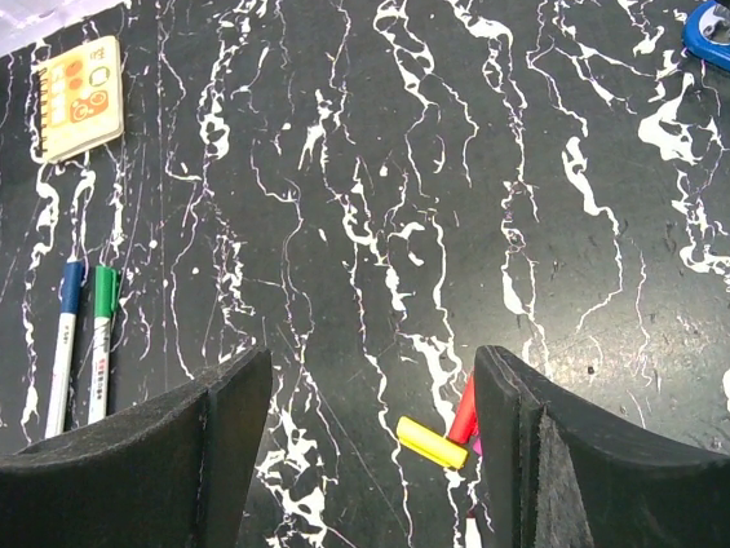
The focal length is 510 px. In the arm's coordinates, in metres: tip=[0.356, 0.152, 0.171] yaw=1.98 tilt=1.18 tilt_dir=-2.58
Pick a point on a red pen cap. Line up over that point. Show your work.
Red pen cap: pixel (465, 425)
Spot straight below the gripper: (469, 395)
Gap right in the image ≈ -0.001 m
Gap up in the image ≈ -0.017 m
Image right, in the arm's axes = (cos(yaw), sin(yaw)) = (cos(1.98), sin(1.98)) = (-0.398, 0.917)
Image up, in the arm's axes = (-sin(yaw), cos(yaw)) = (-0.917, -0.398)
Move = gap right · image right + gap up · image up = -0.001 · (-0.398, 0.917) + (-0.017) · (-0.917, -0.398) = (0.016, 0.006) m
Target = tip + move = (0.356, 0.152) + (0.016, 0.006) = (0.372, 0.158) m
Length of the move = √(0.016² + 0.006²) = 0.017 m
Lined up before the move (within 0.02 m)? 0.017 < 0.02, so yes
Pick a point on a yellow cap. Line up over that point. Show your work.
Yellow cap: pixel (414, 434)
Spot straight below the gripper: (469, 395)
Gap right in the image ≈ -0.030 m
Gap up in the image ≈ -0.022 m
Image right, in the arm's axes = (cos(yaw), sin(yaw)) = (cos(1.98), sin(1.98)) = (-0.398, 0.917)
Image up, in the arm's axes = (-sin(yaw), cos(yaw)) = (-0.917, -0.398)
Move = gap right · image right + gap up · image up = -0.030 · (-0.398, 0.917) + (-0.022) · (-0.917, -0.398) = (0.032, -0.019) m
Target = tip + move = (0.356, 0.152) + (0.032, -0.019) = (0.388, 0.133) m
Length of the move = √(0.032² + (-0.019)²) = 0.037 m
Lined up before the move (within 0.02 m)? 0.037 ≥ 0.02, so no
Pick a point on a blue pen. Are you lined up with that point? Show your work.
Blue pen: pixel (75, 270)
Spot straight below the gripper: (469, 395)
Gap right in the image ≈ -0.302 m
Gap up in the image ≈ 0.104 m
Image right, in the arm's axes = (cos(yaw), sin(yaw)) = (cos(1.98), sin(1.98)) = (-0.398, 0.917)
Image up, in the arm's axes = (-sin(yaw), cos(yaw)) = (-0.917, -0.398)
Move = gap right · image right + gap up · image up = -0.302 · (-0.398, 0.917) + 0.104 · (-0.917, -0.398) = (0.025, -0.318) m
Target = tip + move = (0.356, 0.152) + (0.025, -0.318) = (0.381, -0.166) m
Length of the move = √(0.025² + (-0.318)²) = 0.319 m
Lined up (within 0.02 m)? 0.319 ≥ 0.02, so no
